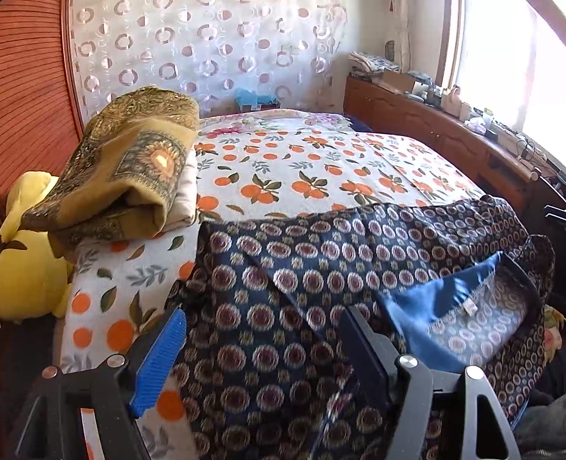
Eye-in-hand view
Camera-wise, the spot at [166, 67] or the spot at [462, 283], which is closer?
the spot at [462, 283]
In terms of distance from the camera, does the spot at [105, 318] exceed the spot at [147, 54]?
no
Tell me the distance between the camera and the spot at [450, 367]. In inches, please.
roughly 4in
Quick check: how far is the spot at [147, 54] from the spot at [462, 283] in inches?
roughly 85in
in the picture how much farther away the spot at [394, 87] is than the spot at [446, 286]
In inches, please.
roughly 55in
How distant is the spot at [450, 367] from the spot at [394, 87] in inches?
roughly 81in
